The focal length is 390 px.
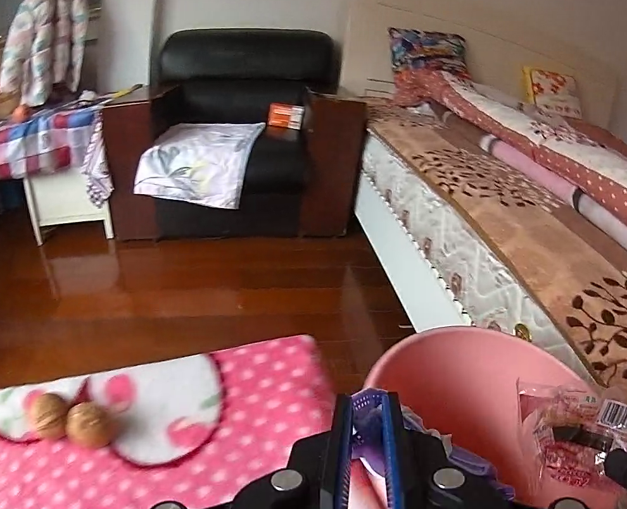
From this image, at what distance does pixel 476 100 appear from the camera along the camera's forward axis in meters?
1.16

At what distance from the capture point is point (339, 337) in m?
1.10

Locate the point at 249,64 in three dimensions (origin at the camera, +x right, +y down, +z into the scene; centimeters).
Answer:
(-31.4, -87.3, 162.3)

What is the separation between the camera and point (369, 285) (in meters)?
1.31

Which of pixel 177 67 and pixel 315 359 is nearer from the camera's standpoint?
pixel 315 359

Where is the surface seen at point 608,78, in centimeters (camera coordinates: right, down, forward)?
(182.9, -125.6, 182.1)

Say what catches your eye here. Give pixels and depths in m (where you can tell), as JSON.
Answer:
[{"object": "clear wrappers", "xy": [574, 436]}, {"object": "purple wrapper", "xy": [372, 441], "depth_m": 0.108}, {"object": "black armchair", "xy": [275, 162], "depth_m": 1.339}, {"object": "pink bin", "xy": [453, 347], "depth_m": 0.335}]

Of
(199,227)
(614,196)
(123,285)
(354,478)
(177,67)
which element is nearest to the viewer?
(354,478)

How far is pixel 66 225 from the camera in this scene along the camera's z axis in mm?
1558

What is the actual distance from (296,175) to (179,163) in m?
0.41

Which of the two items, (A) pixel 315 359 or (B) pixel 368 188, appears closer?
(A) pixel 315 359

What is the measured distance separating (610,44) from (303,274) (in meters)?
2.45

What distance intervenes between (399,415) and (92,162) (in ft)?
4.75

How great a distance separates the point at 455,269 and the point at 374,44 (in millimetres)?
1390

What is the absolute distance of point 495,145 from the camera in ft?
3.38

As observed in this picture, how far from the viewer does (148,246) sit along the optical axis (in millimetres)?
1445

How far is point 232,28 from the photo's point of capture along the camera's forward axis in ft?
5.44

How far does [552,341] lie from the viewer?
0.48m
